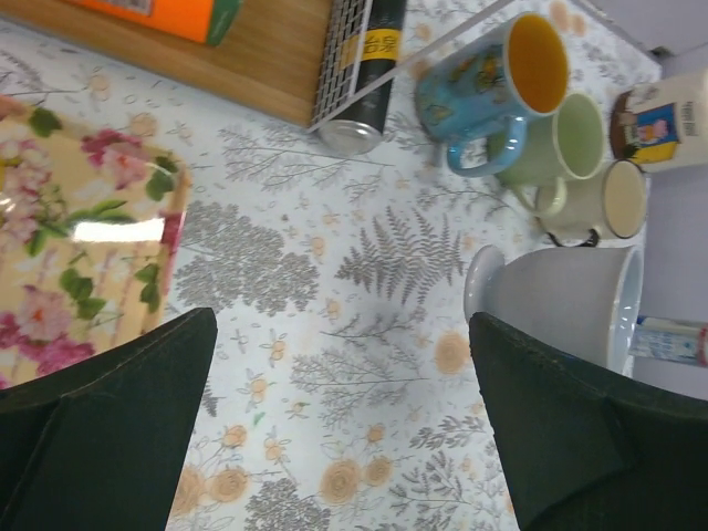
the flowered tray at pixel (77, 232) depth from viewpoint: 29 centimeters
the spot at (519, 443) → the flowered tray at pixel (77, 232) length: 30 centimeters
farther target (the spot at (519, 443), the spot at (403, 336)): the spot at (403, 336)
